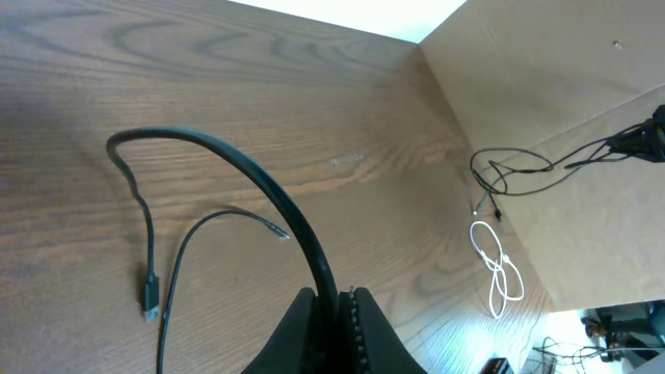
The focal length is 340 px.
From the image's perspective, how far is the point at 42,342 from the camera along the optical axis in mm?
258

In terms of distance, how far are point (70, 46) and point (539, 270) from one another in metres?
1.03

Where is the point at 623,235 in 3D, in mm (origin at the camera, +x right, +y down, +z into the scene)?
(636, 106, 736)

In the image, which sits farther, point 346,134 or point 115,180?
point 346,134

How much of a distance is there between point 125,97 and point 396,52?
67.2cm

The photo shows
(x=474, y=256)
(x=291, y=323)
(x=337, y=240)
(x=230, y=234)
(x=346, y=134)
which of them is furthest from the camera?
(x=474, y=256)

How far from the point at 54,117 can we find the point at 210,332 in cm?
25.9

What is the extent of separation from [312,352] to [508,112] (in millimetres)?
918

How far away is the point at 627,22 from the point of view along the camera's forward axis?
0.67 metres

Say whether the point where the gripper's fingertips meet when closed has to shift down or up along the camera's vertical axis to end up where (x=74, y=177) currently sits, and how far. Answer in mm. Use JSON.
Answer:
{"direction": "up", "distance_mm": 43}

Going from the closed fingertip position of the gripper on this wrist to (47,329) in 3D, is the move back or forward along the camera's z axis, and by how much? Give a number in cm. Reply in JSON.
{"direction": "forward", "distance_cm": 16.7}

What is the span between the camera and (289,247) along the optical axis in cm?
43.2

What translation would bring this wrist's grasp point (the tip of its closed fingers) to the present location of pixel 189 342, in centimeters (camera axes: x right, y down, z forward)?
(-13.8, 11.5, 22.6)

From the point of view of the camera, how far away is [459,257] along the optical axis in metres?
0.67

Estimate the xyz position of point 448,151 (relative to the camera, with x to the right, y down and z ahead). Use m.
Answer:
(0.276, -0.088, 0.824)

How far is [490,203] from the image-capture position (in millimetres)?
863

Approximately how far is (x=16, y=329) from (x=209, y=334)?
146 mm

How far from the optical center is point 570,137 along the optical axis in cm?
76.7

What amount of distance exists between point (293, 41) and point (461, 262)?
53.2cm

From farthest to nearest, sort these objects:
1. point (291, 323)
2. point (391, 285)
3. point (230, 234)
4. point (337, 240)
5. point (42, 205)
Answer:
point (391, 285), point (337, 240), point (230, 234), point (42, 205), point (291, 323)

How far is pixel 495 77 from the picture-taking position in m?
0.85

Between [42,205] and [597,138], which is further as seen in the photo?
[597,138]

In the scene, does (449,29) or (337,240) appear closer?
(337,240)

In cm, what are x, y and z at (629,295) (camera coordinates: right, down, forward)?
(66.0, 24.3, 75.1)

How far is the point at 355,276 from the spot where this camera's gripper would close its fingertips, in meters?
0.40

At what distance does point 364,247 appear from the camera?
516 mm

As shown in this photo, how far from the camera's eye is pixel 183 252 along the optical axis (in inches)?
13.75
